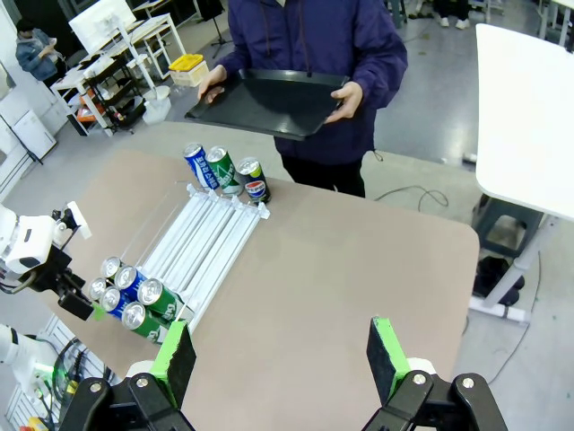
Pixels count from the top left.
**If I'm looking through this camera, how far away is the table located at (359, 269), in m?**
0.626 metres.

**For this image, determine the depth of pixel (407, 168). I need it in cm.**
188.5 centimetres.

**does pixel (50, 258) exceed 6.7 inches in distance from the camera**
Yes.

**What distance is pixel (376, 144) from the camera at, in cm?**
205.1 centimetres.

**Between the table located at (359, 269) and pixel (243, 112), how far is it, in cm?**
43.9 centimetres.

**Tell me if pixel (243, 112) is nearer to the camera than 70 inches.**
Yes.

